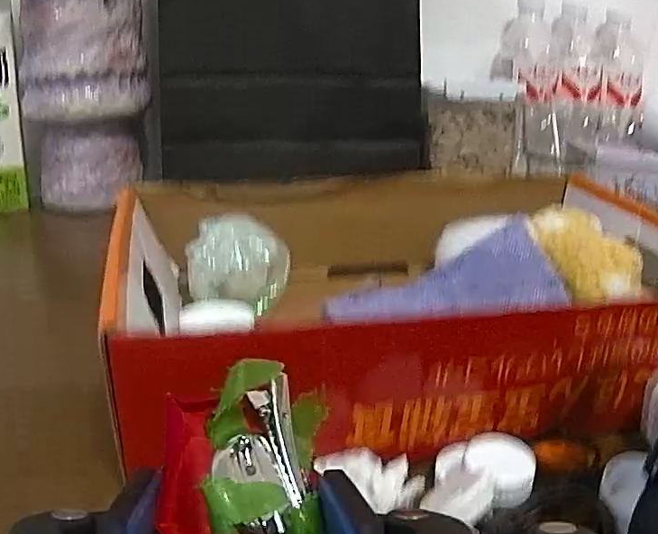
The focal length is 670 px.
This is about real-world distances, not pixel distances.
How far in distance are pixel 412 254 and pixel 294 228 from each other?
0.090 m

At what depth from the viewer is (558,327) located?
26.1 centimetres

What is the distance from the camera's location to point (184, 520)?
134 millimetres

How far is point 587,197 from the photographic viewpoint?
0.477 m

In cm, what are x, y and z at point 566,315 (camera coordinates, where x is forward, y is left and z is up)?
(26.0, -9.6, -1.8)

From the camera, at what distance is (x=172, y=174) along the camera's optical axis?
653 mm

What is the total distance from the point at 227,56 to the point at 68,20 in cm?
15.8

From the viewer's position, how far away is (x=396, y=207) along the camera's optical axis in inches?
18.78

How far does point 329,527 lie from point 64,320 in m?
0.328

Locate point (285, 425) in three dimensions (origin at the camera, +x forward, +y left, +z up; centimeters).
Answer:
(14.8, 0.9, -3.5)

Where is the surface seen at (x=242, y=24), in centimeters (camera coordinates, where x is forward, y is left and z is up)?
(62.2, 7.8, 23.6)

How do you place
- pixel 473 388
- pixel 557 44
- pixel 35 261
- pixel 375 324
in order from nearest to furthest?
pixel 375 324
pixel 473 388
pixel 35 261
pixel 557 44

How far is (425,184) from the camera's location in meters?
0.476

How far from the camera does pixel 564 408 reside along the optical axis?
0.922 ft

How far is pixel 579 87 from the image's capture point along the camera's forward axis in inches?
29.23

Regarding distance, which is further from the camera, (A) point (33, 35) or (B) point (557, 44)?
(B) point (557, 44)

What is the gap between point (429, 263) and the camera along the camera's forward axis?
1.627ft

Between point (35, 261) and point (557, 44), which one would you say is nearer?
point (35, 261)

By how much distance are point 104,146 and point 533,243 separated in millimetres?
437

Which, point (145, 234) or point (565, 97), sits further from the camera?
point (565, 97)

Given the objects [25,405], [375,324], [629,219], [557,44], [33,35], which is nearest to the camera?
[375,324]

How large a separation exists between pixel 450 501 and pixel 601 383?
4.05 inches

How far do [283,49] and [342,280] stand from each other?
280 millimetres
